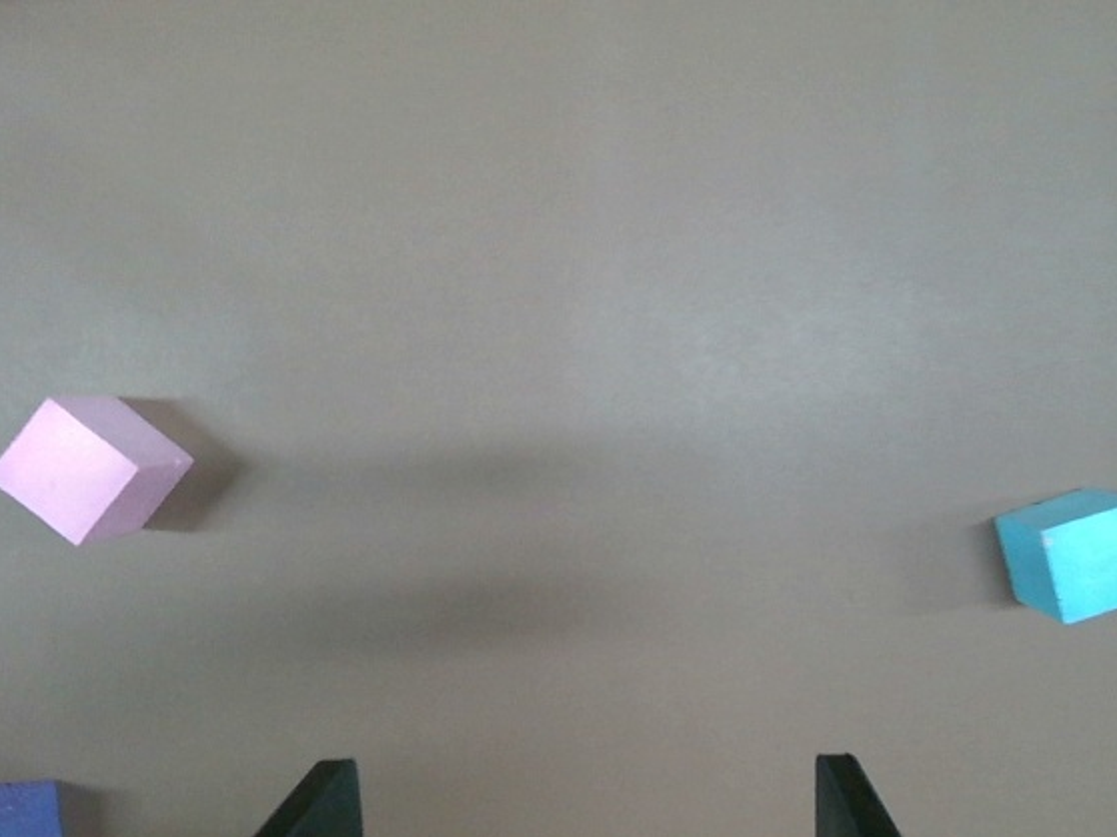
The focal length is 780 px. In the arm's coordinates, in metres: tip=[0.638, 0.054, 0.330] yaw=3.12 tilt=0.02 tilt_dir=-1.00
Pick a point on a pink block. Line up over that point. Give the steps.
Pink block: pixel (91, 469)
Going straight down, the gripper lands at: (625, 526)
Error right in the image ≈ -0.298 m
Error up in the image ≈ 0.046 m
Image right, in the arm's axes = (cos(yaw), sin(yaw)) = (cos(3.12), sin(3.12)) = (-1.000, 0.022)
Image up, in the arm's axes = (-sin(yaw), cos(yaw)) = (-0.022, -1.000)
Move = error right * image right + error up * image up = -0.298 * (-1.000, 0.022) + 0.046 * (-0.022, -1.000) = (0.297, -0.053) m
New position = tip + move = (0.638, 0.054) + (0.297, -0.053) = (0.935, 0.001) m
Length of the move = sqrt(0.297^2 + (-0.053)^2) = 0.302 m
Already lined up (within 0.02 m)? 0.302 >= 0.02, so no
